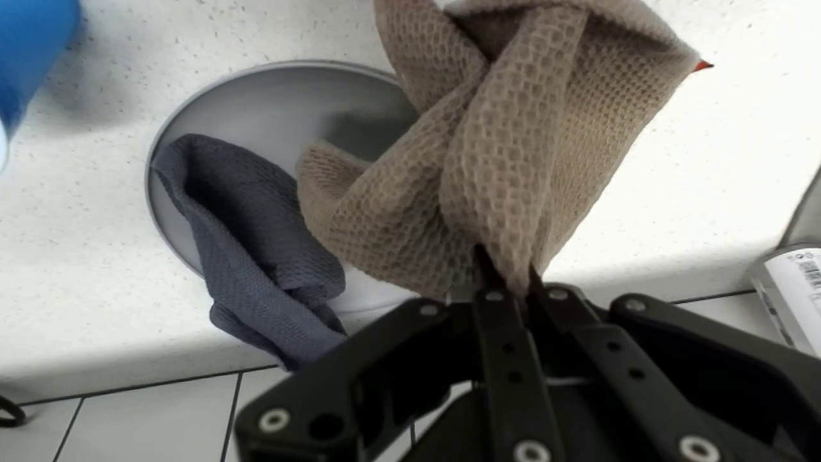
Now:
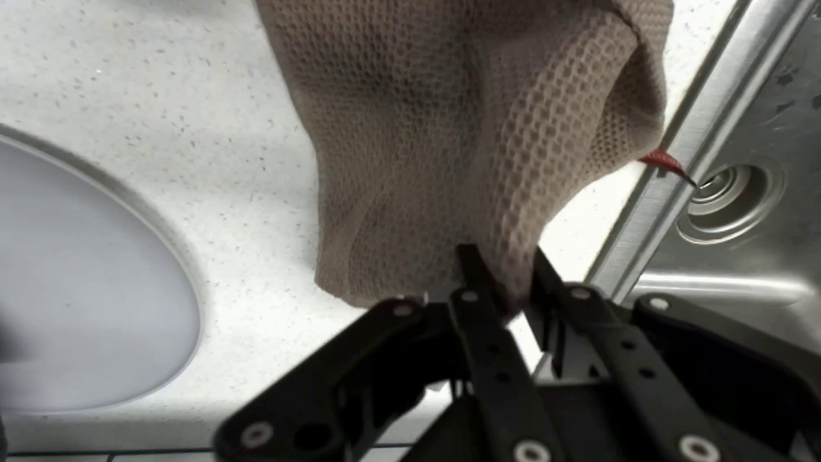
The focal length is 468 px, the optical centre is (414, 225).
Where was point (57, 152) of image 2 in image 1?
[371, 75]
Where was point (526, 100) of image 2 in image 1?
moved
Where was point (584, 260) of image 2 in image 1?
out of view
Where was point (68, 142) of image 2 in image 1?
[379, 63]
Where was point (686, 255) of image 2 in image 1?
out of view
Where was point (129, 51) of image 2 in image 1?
out of view
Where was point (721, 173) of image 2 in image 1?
out of view
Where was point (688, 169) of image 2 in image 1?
out of view
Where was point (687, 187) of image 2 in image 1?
out of view
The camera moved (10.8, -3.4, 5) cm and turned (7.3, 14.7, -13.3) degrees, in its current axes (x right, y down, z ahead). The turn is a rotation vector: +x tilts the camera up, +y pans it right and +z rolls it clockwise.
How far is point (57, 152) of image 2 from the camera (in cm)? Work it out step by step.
In image 1: (371, 75)
Lens distortion: small
With the camera's turn undone = (371, 75) rotated by (-7.3, -14.7, 13.3) degrees = (279, 113)
Disparity in x = 279 − 57 = 222 px
Pixels from centre = 279 − 414 = -135 px
Depth = (focal length × move right − pixels from centre × move ahead) ÷ disparity = (468 × 10.8 − (-135) × 5) ÷ 222 = (5054.4 − (-675)) ÷ 222 = 5729.4 ÷ 222 = 25.8 cm
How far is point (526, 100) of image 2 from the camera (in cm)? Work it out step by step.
In image 1: it moved, so can't triangulate
Estimated depth ≈ 14.3 cm
